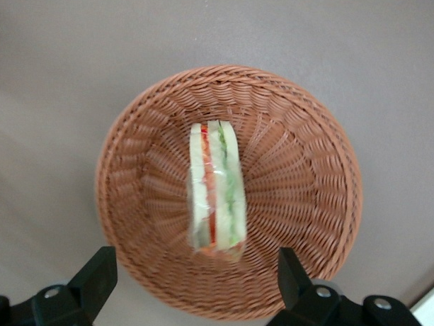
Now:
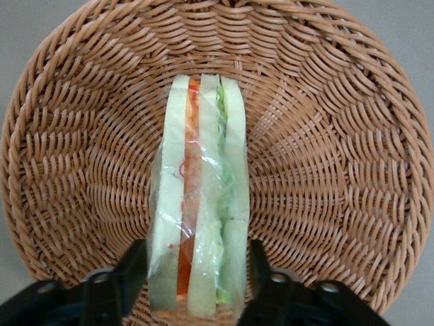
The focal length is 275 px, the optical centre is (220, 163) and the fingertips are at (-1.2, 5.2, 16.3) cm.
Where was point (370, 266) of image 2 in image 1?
[334, 225]
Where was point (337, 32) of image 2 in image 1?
[279, 90]
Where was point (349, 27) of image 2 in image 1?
[287, 86]
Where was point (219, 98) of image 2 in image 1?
[220, 135]
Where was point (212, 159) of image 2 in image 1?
[220, 171]
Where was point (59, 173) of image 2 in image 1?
[127, 195]
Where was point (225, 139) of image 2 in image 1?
[226, 159]
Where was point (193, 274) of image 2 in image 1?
[217, 230]
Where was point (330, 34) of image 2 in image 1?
[276, 91]
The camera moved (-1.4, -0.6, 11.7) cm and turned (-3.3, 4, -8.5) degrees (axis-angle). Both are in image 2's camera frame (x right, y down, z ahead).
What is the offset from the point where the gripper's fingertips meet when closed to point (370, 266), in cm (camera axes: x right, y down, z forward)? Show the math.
Match in image 1: (334, 225)
Lens distortion: small
Corrected for the turn = (334, 225) rotated by (3.3, -4, 8.5) degrees = (302, 221)
Parallax in x = 302 - 370 = -68 px
Pixels from centre = 302 - 220 = 82 px
Depth = (focal length · move right - pixels from centre · move ahead) / parallax = (275 · (-1.4) - 82 · 11.7) / (-68) = (-385 - 959.4) / (-68) = -1344.4 / (-68) = 19.8 cm
Right of the camera ≈ 11.0 cm
Down from the camera ≈ 7.4 cm
Offset = (right, down, depth) - fingertips = (11.0, 7.4, 19.8) - (-1.2, 5.2, 16.3) = (12.2, 2.2, 3.5) cm
Between the fingers? no
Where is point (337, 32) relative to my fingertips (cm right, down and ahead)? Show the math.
Match in image 1: (279, 90)
Lens distortion: small
Corrected for the turn = (279, 90) rotated by (3.3, -4, 8.5) degrees = (271, 82)
Parallax in x = 271 - 337 = -66 px
Pixels from centre = 271 - 220 = 51 px
Depth = (focal length · move right - pixels from centre · move ahead) / parallax = (275 · (-1.4) - 51 · 11.7) / (-66) = (-385 - 596.7) / (-66) = -981.7 / (-66) = 14.9 cm
Right of the camera = (x - centre x) · depth / focal length = (337 - 220) · 14.9 / 275 = 6.3 cm
Down from the camera = (y - centre y) · depth / focal length = (32 - 163) · 14.9 / 275 = -7.1 cm
Offset = (right, down, depth) - fingertips = (6.3, -7.1, 14.9) - (-1.2, 5.2, 16.3) = (7.5, -12.3, -1.4) cm
Between the fingers? no
